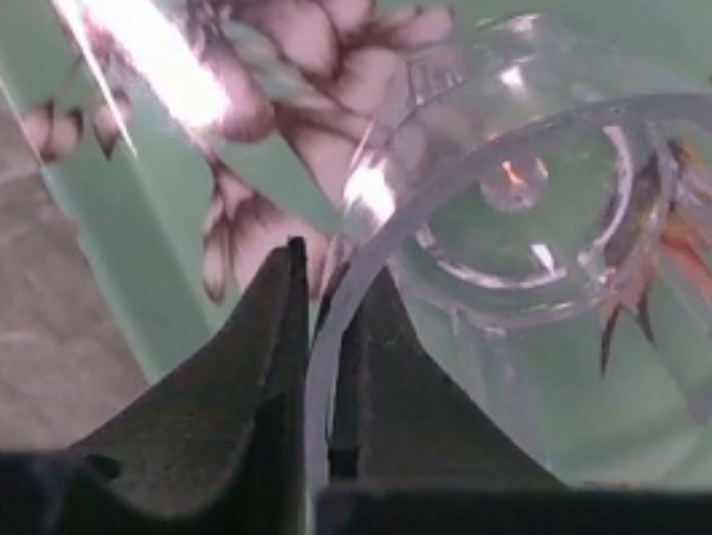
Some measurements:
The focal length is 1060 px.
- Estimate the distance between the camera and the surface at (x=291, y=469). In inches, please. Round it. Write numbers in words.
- Three inches.
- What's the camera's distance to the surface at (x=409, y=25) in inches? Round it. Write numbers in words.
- Eight inches.
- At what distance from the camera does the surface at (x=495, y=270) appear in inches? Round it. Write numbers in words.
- Nine inches.
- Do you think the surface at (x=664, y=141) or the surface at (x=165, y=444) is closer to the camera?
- The surface at (x=165, y=444).
